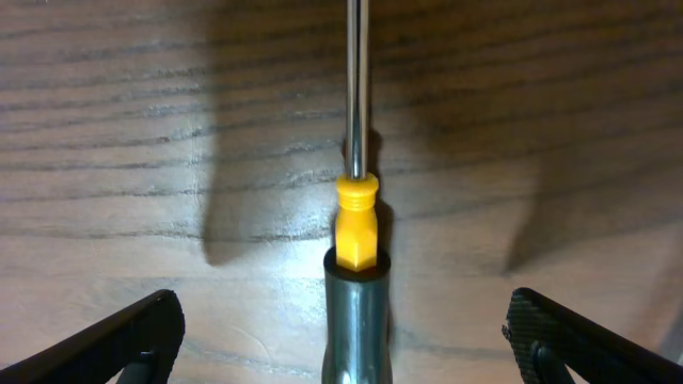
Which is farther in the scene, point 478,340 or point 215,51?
point 478,340

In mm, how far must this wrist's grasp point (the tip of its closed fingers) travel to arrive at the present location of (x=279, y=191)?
38

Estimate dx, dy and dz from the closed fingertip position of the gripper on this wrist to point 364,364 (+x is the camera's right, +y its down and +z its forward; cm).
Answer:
(0.8, 1.6, 0.7)

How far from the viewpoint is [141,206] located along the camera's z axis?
0.100m

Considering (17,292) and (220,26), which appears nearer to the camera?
(220,26)

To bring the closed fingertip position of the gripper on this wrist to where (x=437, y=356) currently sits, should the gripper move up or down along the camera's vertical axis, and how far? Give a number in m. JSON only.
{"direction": "down", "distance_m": 0.025}

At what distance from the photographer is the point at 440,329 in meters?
0.118

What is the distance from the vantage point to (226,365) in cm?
13.2

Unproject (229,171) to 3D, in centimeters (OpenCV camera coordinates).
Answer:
(-2.9, -0.5, 9.4)

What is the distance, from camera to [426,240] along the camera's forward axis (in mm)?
101

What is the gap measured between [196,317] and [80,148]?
0.066 meters

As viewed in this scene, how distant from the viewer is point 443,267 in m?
0.105

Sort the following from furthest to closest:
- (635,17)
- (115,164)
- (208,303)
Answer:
(208,303) → (115,164) → (635,17)

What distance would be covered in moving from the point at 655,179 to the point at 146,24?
5.14 inches

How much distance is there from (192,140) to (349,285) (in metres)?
0.055

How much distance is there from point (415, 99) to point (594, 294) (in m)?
0.086

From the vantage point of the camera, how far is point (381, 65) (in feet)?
0.260

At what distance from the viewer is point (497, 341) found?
119 mm

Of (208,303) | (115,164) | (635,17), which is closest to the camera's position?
(635,17)

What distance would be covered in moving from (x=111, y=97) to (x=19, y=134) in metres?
0.030

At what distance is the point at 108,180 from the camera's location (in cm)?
9.7

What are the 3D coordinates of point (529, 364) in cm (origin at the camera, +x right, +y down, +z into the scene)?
(4.7, 4.3, 8.5)

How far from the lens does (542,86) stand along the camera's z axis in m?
0.080

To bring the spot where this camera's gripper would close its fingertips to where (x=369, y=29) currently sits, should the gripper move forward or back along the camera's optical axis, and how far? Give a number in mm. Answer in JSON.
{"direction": "back", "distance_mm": 19}

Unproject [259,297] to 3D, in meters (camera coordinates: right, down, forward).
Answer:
(-0.026, 0.035, 0.115)

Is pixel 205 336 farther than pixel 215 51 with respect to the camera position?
Yes

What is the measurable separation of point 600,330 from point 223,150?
3.68 inches
